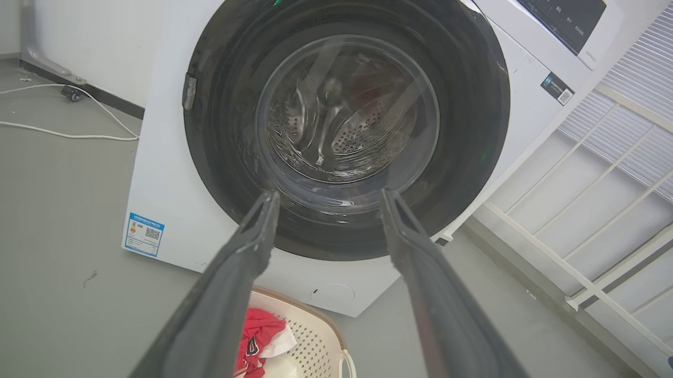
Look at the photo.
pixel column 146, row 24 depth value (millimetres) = 817
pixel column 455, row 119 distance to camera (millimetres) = 399
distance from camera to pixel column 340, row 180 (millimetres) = 538
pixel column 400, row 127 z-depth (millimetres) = 470
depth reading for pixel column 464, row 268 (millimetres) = 1315
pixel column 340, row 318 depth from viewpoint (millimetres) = 724
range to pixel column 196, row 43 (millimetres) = 351
